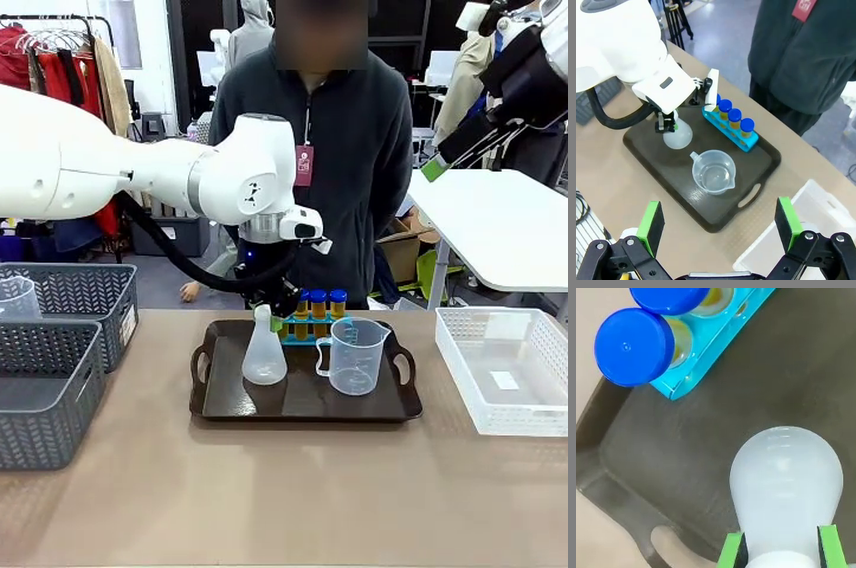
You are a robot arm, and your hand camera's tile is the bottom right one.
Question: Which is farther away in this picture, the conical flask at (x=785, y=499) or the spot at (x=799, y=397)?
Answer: the spot at (x=799, y=397)

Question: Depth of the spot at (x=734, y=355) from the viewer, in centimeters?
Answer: roughly 23.9 centimeters

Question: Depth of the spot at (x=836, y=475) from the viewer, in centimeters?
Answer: roughly 21.1 centimeters

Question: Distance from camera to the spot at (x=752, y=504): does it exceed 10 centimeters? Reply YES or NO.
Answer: YES

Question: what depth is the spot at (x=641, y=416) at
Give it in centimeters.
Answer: roughly 26.7 centimeters

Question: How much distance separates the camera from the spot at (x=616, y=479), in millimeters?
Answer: roughly 289 millimeters

